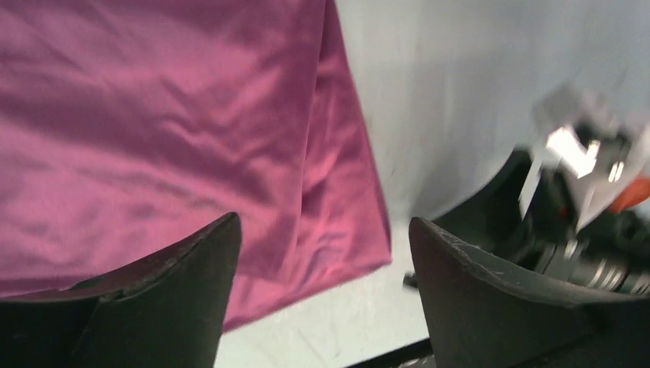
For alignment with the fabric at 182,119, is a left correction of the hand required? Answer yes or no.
yes
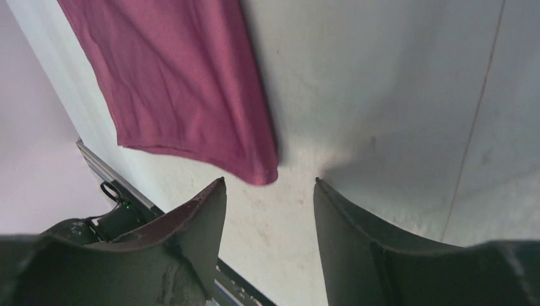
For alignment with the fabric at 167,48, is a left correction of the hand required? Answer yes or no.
yes
